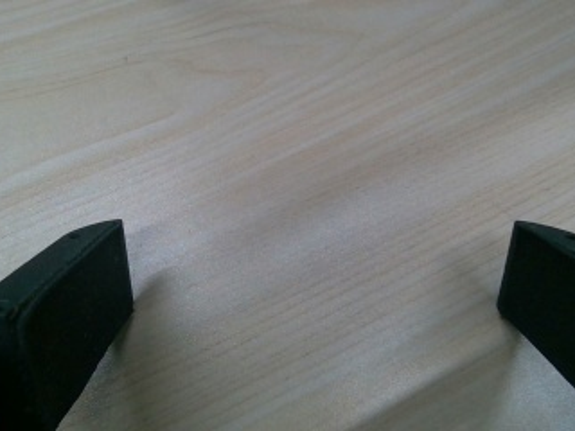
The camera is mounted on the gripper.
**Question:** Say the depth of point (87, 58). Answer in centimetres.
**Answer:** 14.0

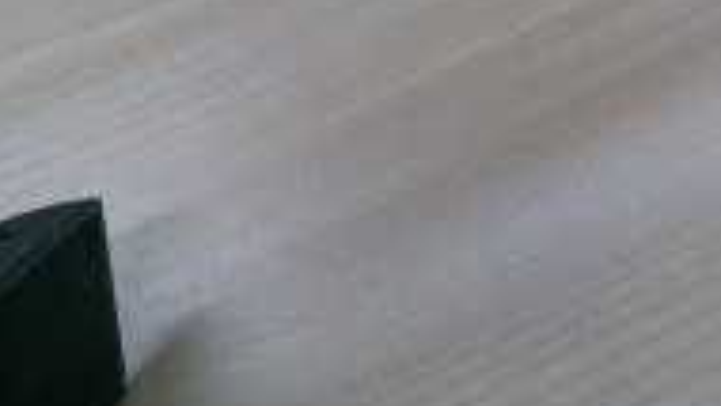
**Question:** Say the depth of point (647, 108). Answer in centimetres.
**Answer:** 11.7

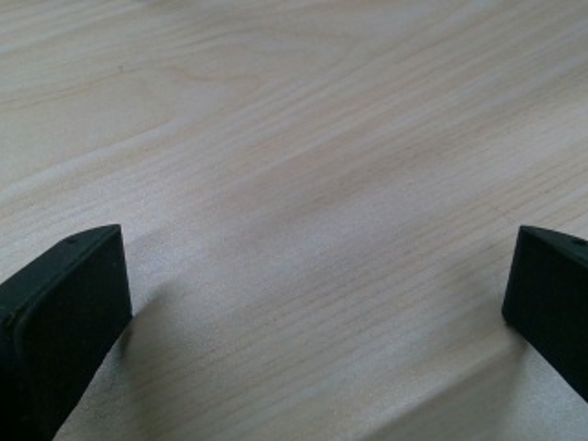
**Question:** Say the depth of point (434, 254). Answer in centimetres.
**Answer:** 11.2

